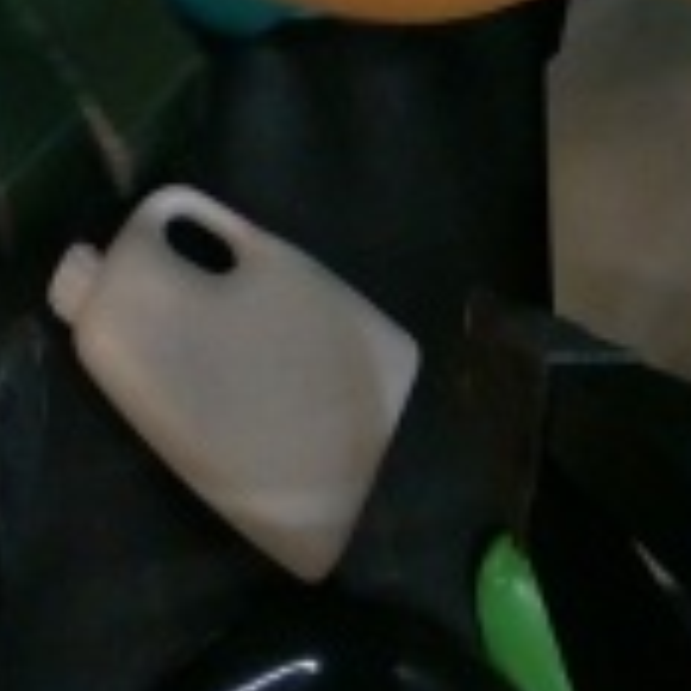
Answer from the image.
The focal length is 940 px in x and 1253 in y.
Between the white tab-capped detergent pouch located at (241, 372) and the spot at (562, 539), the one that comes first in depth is the spot at (562, 539).
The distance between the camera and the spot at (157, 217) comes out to 0.185m.
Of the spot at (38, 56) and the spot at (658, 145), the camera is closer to the spot at (38, 56).
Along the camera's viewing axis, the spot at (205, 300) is 0.181m out.
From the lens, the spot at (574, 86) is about 0.214m away.
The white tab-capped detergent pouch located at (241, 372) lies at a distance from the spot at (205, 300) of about 0.013m.
